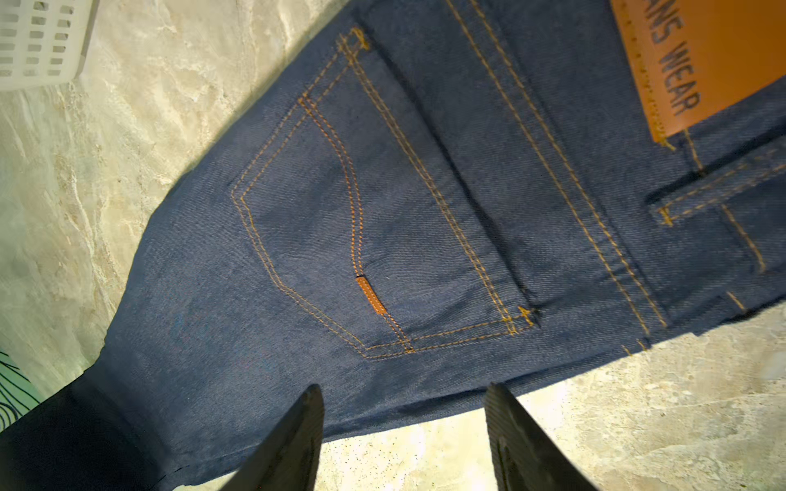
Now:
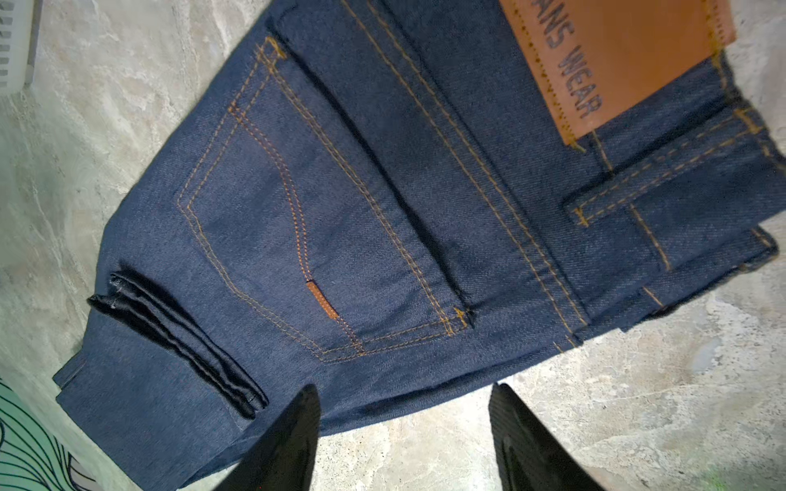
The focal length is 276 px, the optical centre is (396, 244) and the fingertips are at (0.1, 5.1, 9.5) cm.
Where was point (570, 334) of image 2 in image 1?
[642, 336]
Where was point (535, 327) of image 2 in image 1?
[608, 329]
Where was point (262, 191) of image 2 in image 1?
[320, 184]
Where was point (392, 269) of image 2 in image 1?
[452, 266]
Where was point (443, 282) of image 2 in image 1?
[509, 280]
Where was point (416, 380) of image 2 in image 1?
[471, 379]
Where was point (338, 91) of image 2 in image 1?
[417, 84]
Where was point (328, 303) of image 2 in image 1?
[377, 299]
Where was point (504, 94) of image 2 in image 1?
[597, 89]
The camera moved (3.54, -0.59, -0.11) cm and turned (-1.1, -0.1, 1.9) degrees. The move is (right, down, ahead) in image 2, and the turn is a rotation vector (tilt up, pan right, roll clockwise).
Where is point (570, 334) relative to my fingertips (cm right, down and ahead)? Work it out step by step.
Match in image 1: (642, 336)
Lens distortion: small
Corrected for the turn = (642, 336) rotated by (1.1, 0.1, -1.9) degrees = (644, 322)
Disparity in x = 644 - 570 = 74 px
Pixels from centre = 644 - 396 = 248 px
Depth = (focal length * move right - pixels from centre * move ahead) / disparity = (276 * 3.54 - 248 * (-0.11)) / 74 = (977.04 - (-27.28)) / 74 = 1004.32 / 74 = 13.6 cm
Right of the camera ~ 8.6 cm
Down from the camera ~ 4.1 cm
Offset = (right, down, depth) - fingertips = (8.6, 4.1, 13.6) - (0.1, 5.1, 9.5) = (8.5, -1.0, 4.1) cm
Between the fingers? no
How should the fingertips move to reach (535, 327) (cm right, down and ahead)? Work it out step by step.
Match in image 1: (608, 329)
Lens distortion: small
Corrected for the turn = (608, 329) rotated by (1.1, 0.1, -1.9) degrees = (610, 316)
Disparity in x = 610 - 535 = 75 px
Pixels from centre = 610 - 396 = 214 px
Depth = (focal length * move right - pixels from centre * move ahead) / disparity = (276 * 3.54 - 214 * (-0.11)) / 75 = (977.04 - (-23.54)) / 75 = 1000.58 / 75 = 13.3 cm
Right of the camera ~ 6.7 cm
Down from the camera ~ 3.8 cm
Offset = (right, down, depth) - fingertips = (6.7, 3.8, 13.3) - (0.1, 5.1, 9.5) = (6.6, -1.3, 3.8) cm
Between the fingers? no
